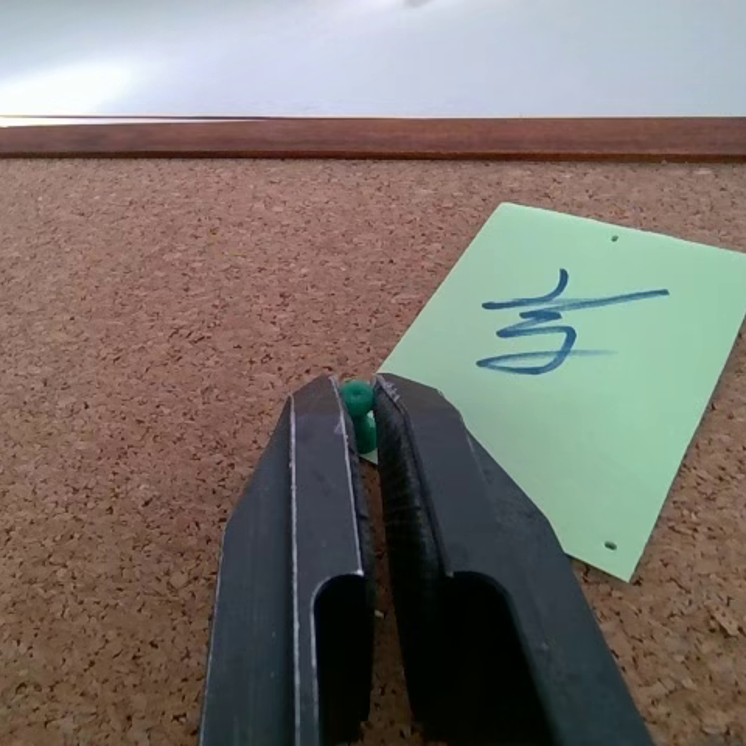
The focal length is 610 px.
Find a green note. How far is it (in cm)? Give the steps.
Location: (575, 375)
Edge pixels: (427, 301), (699, 422)
Apparent size = sqrt((699 - 427)**2 + (422 - 301)**2) = 298 px
Physical size ~ 5.3 cm
Distance from the camera = focal length * physical size / apparent size = 610 * 5.3 / 298 = 10.8 cm
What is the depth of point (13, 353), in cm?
14.0
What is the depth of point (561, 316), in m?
0.120
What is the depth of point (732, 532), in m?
0.088
